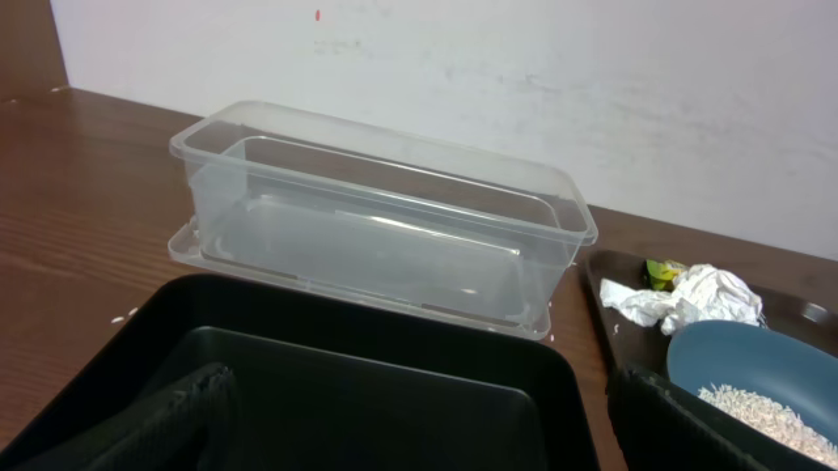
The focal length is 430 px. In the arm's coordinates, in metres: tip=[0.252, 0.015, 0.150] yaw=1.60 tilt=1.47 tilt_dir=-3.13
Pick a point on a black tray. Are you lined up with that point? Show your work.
Black tray: pixel (381, 394)
Where the gripper would land if lowered vertically: below the image
Gap right in the image ~ 0.006 m
Gap up in the image ~ 0.118 m
Image right, in the arm's axes = (cos(yaw), sin(yaw)) = (cos(1.60), sin(1.60)) = (-0.029, 1.000)
Image up, in the arm's axes = (-sin(yaw), cos(yaw)) = (-1.000, -0.029)
Move = gap right * image right + gap up * image up = 0.006 * (-0.029, 1.000) + 0.118 * (-1.000, -0.029) = (-0.118, 0.003) m
Goal = tip + move = (0.252, 0.015) + (-0.118, 0.003) = (0.134, 0.018) m
Length of the move = sqrt((-0.118)**2 + 0.003**2) = 0.118 m
Lined up (within 0.02 m)? 0.118 >= 0.02, so no
